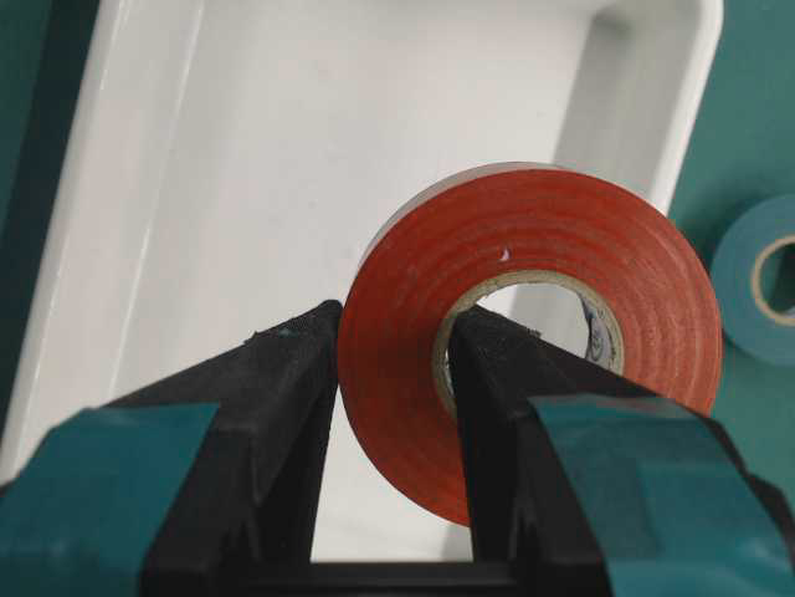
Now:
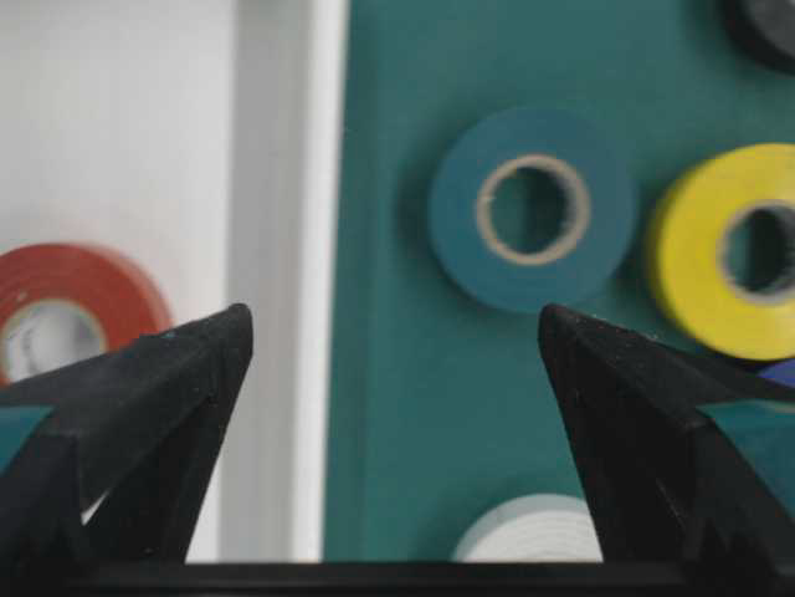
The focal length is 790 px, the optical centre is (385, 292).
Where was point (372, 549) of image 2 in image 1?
hidden
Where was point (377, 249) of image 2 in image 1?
hidden
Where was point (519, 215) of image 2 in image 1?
[773, 281]
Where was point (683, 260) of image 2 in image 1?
out of view
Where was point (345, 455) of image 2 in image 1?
hidden
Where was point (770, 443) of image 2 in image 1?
on the gripper
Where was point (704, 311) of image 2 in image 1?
out of view
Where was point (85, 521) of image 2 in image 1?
on the gripper
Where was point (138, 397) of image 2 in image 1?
on the gripper
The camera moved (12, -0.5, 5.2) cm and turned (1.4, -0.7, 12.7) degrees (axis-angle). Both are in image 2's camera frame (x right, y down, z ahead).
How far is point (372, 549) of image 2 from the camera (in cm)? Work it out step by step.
In image 1: hidden, so can't triangulate
Depth by eye ~ 30.1 cm
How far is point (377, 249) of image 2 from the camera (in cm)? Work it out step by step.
In image 1: hidden, so can't triangulate
Depth by eye ~ 29.4 cm
